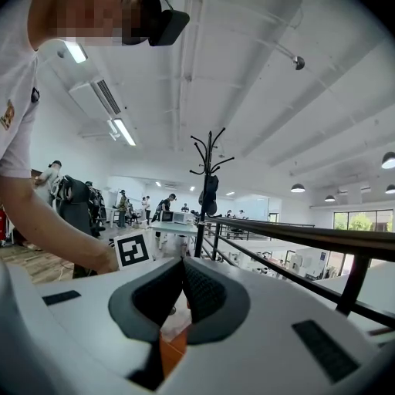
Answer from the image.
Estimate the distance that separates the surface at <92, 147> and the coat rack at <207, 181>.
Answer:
4.48 meters.
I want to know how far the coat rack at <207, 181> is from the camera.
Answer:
0.89 meters.
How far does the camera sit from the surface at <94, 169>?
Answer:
3.20 meters.
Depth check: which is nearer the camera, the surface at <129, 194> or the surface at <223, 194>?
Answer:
The surface at <129, 194>.
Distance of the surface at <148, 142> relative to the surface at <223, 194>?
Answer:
4.02 meters.
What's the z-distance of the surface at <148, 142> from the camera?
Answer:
4.06 meters.
